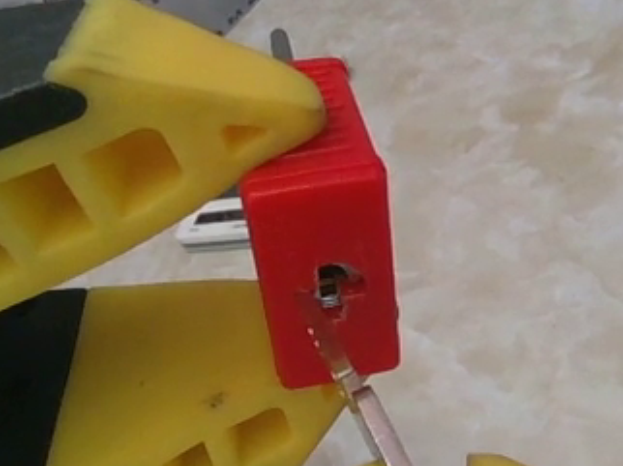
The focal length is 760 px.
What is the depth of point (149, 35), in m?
0.106
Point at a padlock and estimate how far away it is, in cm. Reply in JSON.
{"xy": [322, 213], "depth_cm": 10.6}
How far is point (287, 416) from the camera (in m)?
0.129
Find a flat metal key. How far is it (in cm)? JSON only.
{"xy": [382, 436], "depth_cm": 8.7}
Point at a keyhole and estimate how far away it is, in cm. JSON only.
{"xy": [331, 275], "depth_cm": 11.5}
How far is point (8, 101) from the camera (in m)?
0.087
